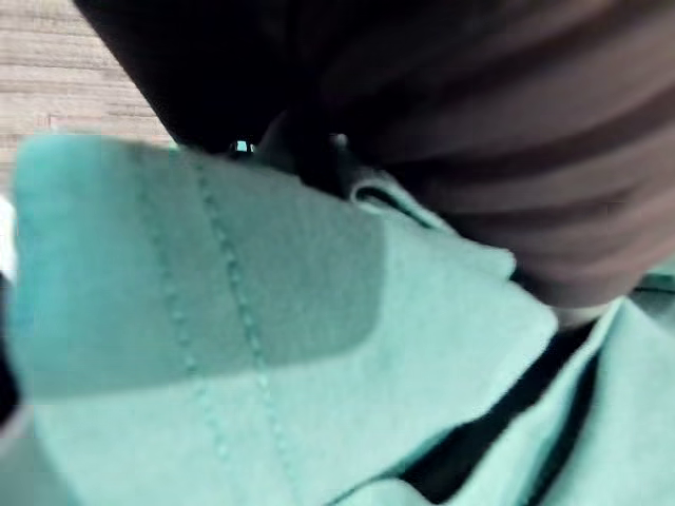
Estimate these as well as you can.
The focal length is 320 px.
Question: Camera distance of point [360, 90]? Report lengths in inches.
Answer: 2.1 in

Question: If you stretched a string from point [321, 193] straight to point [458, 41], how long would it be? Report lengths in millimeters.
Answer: 27 mm

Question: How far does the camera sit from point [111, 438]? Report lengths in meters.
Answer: 0.039 m

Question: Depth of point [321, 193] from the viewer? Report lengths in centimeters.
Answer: 5.0 cm

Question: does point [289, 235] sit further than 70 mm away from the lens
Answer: no

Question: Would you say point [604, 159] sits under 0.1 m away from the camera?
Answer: yes

